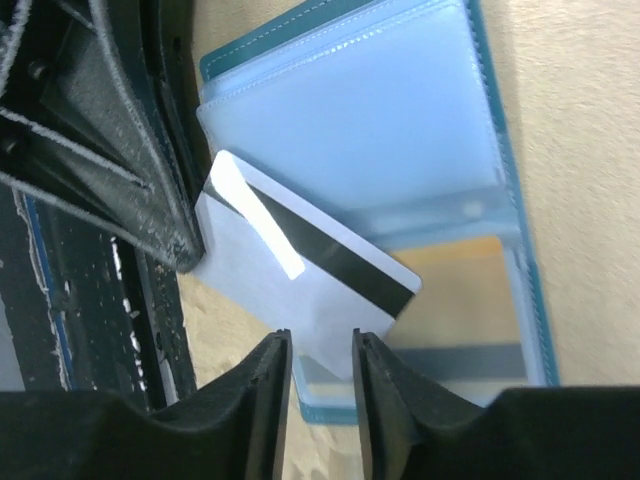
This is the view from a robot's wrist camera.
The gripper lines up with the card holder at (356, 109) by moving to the right.
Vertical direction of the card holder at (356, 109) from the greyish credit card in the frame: up
